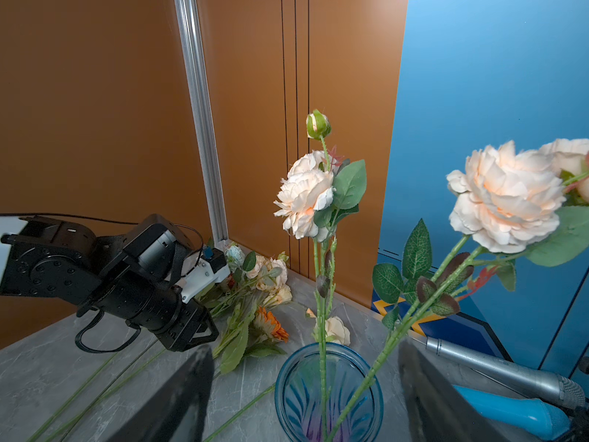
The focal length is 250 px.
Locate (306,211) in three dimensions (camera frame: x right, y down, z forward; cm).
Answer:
(1.2, -0.9, 24.6)

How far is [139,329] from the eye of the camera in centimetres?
37.6

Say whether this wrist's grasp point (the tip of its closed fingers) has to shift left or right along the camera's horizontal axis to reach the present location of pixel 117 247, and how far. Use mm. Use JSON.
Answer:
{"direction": "left", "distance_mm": 227}

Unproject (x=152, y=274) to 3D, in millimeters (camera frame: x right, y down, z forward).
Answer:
(-187, 66, 339)

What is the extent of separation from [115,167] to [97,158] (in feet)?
0.14

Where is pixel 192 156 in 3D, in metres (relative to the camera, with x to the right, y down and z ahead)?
(-0.336, -0.201, 0.838)

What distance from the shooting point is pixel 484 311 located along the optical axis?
47.6 centimetres

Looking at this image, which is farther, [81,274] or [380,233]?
[380,233]

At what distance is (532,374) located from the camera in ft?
1.39

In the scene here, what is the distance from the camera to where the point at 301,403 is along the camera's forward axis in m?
0.26

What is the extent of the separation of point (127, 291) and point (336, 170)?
0.30 m

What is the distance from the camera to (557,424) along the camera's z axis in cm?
36.1

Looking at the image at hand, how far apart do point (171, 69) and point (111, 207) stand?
399mm

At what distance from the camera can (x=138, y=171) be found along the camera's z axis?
2.390 feet

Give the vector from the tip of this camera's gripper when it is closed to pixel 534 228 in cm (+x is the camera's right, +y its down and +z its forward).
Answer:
(14.6, -4.4, 5.2)

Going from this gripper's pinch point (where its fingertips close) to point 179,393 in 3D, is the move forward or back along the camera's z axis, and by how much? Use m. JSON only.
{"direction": "back", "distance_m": 0.023}

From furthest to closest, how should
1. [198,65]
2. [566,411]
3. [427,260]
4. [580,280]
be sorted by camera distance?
[198,65] > [566,411] > [580,280] > [427,260]

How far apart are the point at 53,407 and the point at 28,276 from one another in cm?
33.7

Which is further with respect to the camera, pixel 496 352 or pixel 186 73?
pixel 186 73

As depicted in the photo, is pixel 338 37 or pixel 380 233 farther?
pixel 380 233

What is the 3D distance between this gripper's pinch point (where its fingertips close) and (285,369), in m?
0.19

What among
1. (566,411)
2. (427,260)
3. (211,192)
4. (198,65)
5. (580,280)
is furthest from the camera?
(211,192)

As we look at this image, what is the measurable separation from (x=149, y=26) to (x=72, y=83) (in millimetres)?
237

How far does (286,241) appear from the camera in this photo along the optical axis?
0.79 metres

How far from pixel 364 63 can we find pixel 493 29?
0.20 m

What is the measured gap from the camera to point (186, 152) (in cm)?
81.8

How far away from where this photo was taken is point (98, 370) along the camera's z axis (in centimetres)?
50.8
